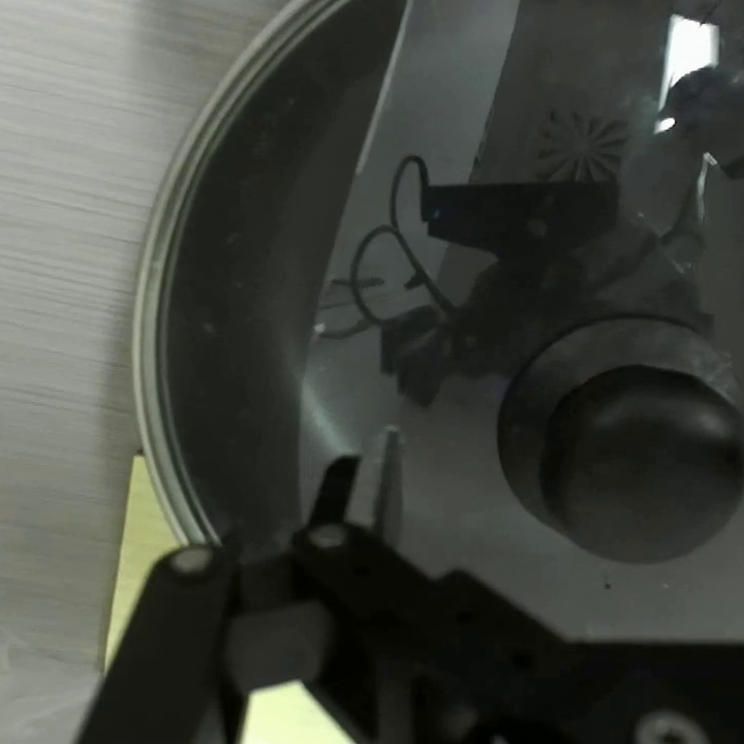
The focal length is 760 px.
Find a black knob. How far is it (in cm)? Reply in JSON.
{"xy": [647, 437], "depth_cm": 16.2}
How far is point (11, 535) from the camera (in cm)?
35.8
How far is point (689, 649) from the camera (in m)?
0.10
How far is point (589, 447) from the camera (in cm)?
16.4
